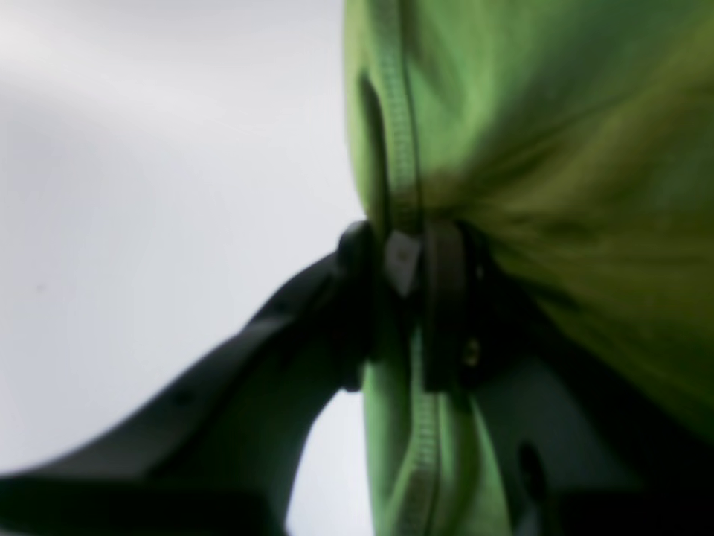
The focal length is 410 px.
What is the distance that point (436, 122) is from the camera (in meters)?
0.10

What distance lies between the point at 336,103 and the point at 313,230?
0.129ft

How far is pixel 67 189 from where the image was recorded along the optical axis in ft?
0.70

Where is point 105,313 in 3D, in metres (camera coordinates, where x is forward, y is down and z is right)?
(0.201, 0.021, -0.115)

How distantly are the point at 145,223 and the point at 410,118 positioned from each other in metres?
0.13

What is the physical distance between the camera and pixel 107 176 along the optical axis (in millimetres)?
193

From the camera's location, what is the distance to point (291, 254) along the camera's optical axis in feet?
0.45

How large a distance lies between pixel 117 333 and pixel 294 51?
14.7 centimetres

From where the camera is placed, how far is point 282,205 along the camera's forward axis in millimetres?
138

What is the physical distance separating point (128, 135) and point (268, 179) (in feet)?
0.27

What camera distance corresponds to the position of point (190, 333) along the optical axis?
168mm

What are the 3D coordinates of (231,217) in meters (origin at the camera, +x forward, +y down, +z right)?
(0.151, -0.018, -0.044)

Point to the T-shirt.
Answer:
[625, 186]

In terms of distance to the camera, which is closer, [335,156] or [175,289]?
[335,156]

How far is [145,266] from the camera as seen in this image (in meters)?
0.18

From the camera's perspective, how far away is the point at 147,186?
177mm
